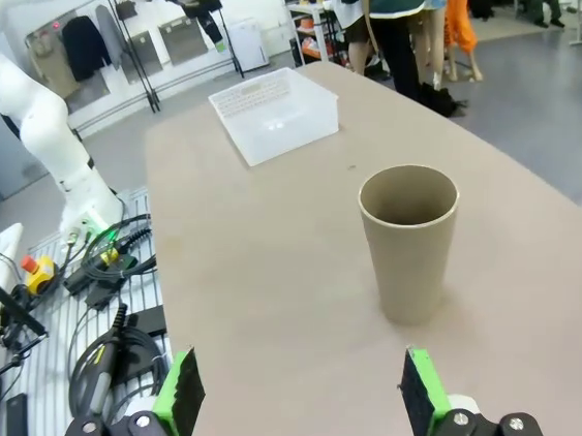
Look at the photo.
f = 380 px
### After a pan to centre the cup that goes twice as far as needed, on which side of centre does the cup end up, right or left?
left

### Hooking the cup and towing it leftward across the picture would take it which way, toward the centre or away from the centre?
toward the centre

